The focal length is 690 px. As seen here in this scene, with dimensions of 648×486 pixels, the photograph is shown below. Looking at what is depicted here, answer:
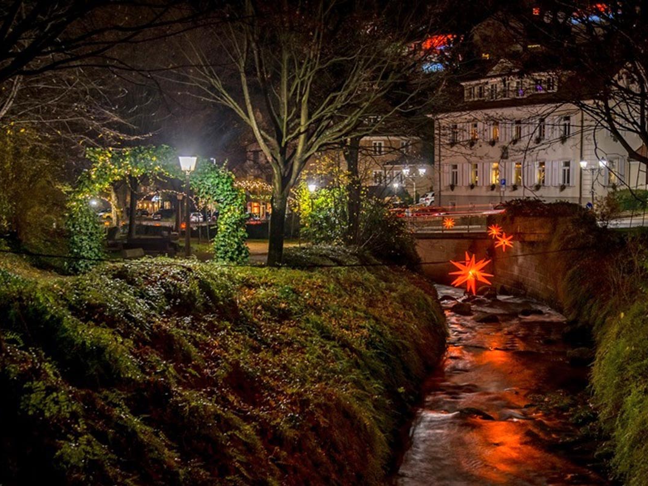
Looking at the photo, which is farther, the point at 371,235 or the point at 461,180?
the point at 461,180

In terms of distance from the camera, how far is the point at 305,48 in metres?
18.2

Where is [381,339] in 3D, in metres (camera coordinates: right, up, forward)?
(1.31, -2.21, 15.63)

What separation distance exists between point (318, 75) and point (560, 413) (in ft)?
42.8

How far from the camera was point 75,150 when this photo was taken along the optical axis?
31.5 meters

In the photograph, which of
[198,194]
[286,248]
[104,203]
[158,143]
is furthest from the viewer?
[104,203]

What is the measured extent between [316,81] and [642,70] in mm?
9957

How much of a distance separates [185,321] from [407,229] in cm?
1794

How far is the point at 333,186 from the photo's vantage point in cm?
2503

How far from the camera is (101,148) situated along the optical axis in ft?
56.2

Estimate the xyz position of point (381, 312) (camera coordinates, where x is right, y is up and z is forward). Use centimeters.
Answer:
(147, -179, 1769)

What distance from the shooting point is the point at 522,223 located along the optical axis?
93.7 feet

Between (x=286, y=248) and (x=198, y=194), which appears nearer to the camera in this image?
(x=198, y=194)

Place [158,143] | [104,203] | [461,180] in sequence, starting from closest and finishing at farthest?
[158,143]
[461,180]
[104,203]

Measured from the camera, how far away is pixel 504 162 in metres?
50.9

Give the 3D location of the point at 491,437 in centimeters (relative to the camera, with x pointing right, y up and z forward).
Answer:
(323, -375, 1326)

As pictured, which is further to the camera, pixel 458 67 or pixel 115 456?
pixel 458 67

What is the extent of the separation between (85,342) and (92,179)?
10.7 meters

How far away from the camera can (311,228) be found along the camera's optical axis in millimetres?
25156

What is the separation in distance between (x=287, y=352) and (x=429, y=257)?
24523 mm

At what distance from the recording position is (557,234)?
87.6 feet

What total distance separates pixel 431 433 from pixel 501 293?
68.5 ft

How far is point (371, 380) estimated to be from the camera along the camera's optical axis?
539 inches
